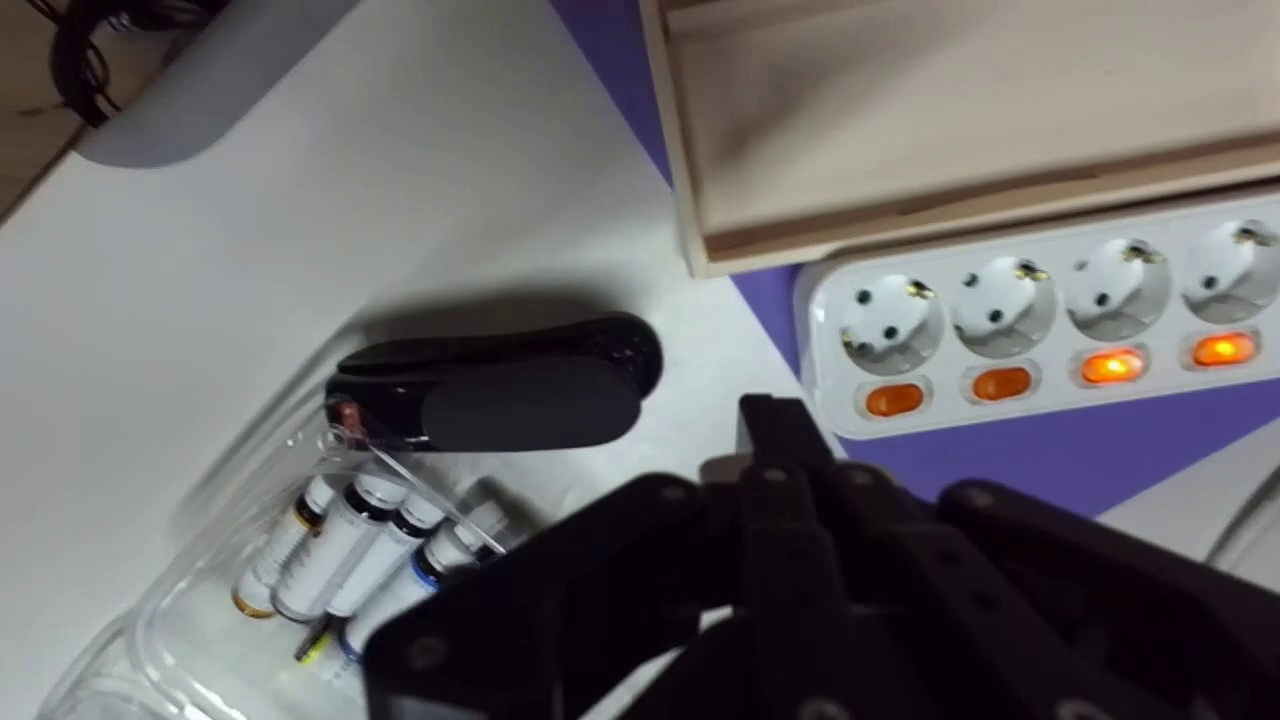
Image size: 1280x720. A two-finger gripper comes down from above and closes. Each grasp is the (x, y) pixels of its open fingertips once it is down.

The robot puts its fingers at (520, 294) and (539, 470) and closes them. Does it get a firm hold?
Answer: Yes

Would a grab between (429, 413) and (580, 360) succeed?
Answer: No

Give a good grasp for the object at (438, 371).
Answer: [[485, 301], [517, 466]]

